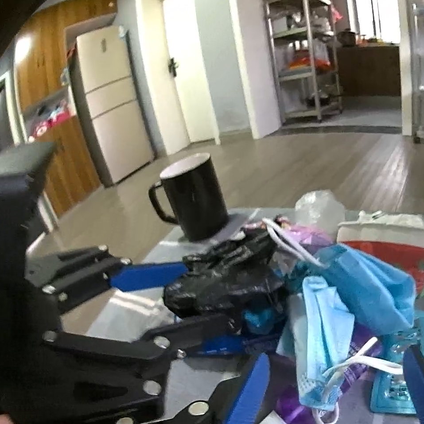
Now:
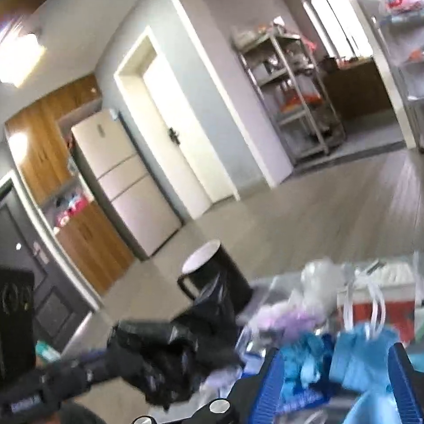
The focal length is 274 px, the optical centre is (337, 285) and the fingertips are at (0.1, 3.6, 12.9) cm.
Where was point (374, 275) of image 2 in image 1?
[382, 219]
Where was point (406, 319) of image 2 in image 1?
[419, 268]
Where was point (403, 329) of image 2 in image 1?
[414, 277]
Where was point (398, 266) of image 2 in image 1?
[409, 216]
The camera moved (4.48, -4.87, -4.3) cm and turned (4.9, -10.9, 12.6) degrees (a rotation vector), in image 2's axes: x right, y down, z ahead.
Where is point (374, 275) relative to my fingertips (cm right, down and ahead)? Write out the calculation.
In image 1: (382, 219)
Lens distortion: small
With the camera's turn undone = (382, 219) rotated by (-4.9, 10.9, -12.6) degrees = (422, 227)
Parallax in x = 422 - 374 = 48 px
Pixels from centre = 422 - 337 = 85 px
Depth = (focal length * move right - pixels from centre * move ahead) / parallax = (274 * 4.48 - 85 * (-4.3)) / 48 = (1227.52 - (-365.5)) / 48 = 1593.02 / 48 = 33.2 cm
Right of the camera = (x - centre x) * depth / focal length = (374 - 337) * 33.2 / 274 = 4.5 cm
Down from the camera = (y - centre y) * depth / focal length = (275 - 285) * 33.2 / 274 = -1.2 cm
Offset = (right, down, depth) - fingertips = (4.5, -1.2, 33.2) - (0.1, 3.6, 12.9) = (4.4, -4.8, 20.3) cm
If I closed now, would that point be between the fingertips? no
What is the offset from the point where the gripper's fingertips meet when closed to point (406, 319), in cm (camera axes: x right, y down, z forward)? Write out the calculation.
In image 1: (419, 268)
Lens distortion: small
With the camera's turn undone = (419, 268) rotated by (-4.9, 10.9, -12.6) degrees = (475, 266)
Parallax in x = 475 - 406 = 69 px
Pixels from centre = 475 - 337 = 138 px
Depth = (focal length * move right - pixels from centre * move ahead) / parallax = (274 * 4.48 - 138 * (-4.3)) / 69 = (1227.52 - (-593.4)) / 69 = 1820.92 / 69 = 26.4 cm
Right of the camera ~ 6.8 cm
Down from the camera ~ 3.3 cm
Offset = (right, down, depth) - fingertips = (6.8, 3.3, 26.4) - (0.1, 3.6, 12.9) = (6.7, -0.3, 13.5) cm
If I closed now, would that point be between the fingertips? no
